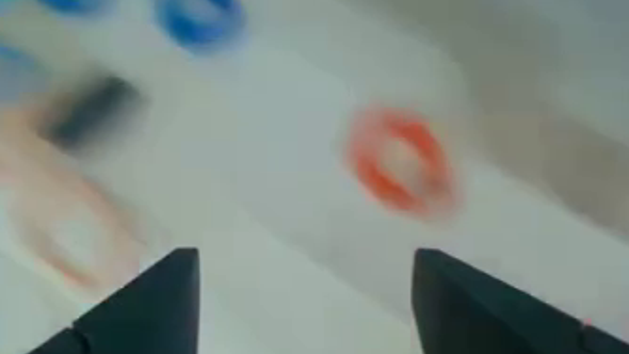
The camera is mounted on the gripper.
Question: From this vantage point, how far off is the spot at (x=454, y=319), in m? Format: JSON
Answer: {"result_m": 0.092}

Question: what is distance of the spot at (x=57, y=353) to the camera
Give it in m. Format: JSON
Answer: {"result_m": 0.064}

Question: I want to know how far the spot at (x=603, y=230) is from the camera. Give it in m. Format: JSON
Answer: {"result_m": 0.307}

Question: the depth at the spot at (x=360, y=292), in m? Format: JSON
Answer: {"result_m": 0.302}

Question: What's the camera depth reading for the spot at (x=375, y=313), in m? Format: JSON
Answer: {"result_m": 0.298}

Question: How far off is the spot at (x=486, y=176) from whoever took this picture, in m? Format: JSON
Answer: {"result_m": 0.322}

